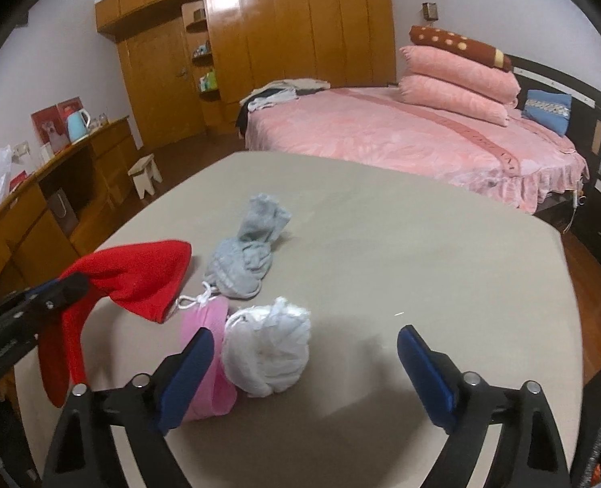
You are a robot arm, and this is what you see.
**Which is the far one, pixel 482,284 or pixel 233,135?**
pixel 233,135

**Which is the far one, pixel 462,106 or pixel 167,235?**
pixel 462,106

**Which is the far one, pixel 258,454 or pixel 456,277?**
pixel 456,277

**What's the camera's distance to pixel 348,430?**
10.4 cm

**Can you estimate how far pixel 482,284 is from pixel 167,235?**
33.1 cm

